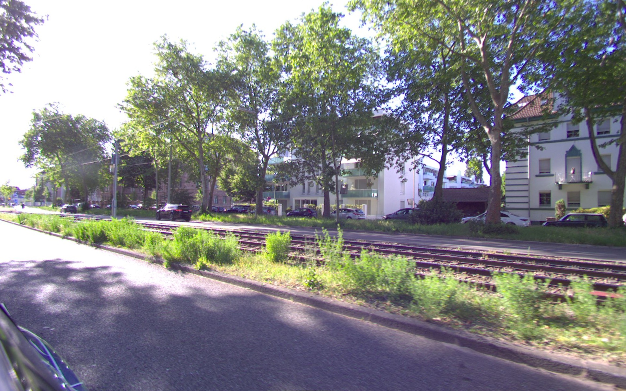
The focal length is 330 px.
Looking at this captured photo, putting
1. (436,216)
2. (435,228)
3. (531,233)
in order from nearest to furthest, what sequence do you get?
(531,233), (435,228), (436,216)

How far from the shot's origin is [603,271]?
283 inches

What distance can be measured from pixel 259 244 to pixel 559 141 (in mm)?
34019

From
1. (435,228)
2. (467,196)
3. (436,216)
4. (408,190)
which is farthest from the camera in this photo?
(408,190)

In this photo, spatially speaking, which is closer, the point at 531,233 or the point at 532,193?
the point at 531,233

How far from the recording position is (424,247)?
440 inches

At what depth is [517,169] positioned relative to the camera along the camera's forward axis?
34.3 m

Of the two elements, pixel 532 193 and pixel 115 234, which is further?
pixel 532 193

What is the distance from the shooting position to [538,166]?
33.2m

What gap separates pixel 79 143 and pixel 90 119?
6704 millimetres

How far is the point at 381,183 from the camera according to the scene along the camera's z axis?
4448cm

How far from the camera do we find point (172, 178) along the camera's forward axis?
51.4 m

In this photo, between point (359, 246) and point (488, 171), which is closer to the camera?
point (359, 246)

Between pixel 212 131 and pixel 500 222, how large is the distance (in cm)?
3783

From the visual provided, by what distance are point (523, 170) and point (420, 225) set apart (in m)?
21.1

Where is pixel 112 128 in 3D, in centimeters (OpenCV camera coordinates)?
(-3649, -1200, 6063)

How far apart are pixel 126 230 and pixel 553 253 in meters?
13.7

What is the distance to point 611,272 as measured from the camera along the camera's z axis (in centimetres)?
708

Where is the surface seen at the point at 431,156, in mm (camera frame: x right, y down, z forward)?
(9690, -2855, 25491)

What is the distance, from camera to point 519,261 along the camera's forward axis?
30.3ft

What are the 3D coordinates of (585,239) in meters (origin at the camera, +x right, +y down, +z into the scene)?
(12.40, 1.98, 14.52)

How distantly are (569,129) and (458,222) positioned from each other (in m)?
19.2

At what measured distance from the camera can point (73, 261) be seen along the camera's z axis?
26.4 feet
